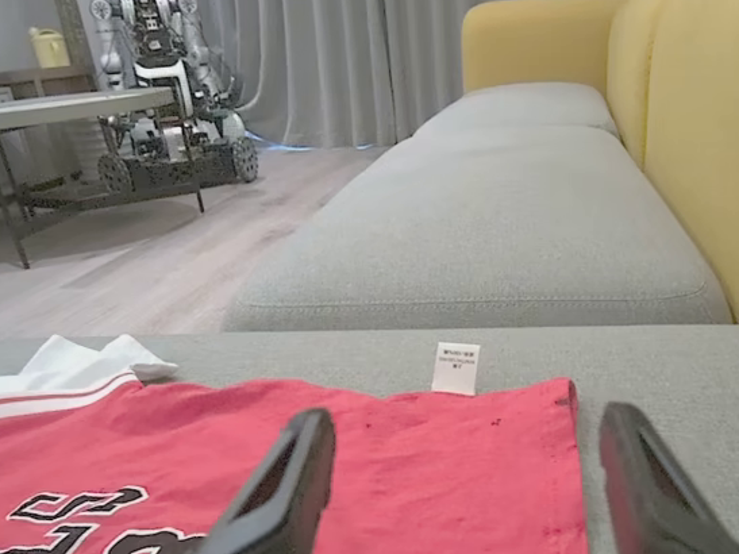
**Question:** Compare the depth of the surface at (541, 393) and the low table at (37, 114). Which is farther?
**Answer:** low table at (37, 114)

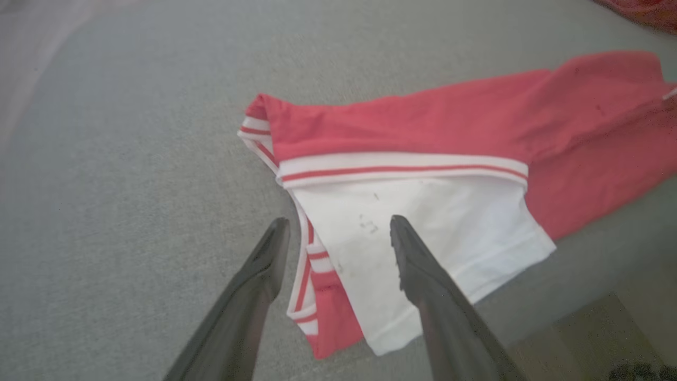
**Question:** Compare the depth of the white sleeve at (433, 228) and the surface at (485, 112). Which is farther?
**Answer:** surface at (485, 112)

